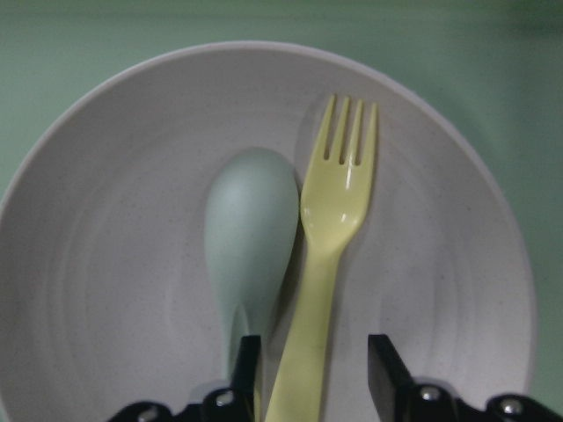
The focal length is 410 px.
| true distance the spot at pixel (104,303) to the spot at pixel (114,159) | 2.4 in |
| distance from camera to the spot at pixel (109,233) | 6.5 in |
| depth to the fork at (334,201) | 6.2 in |
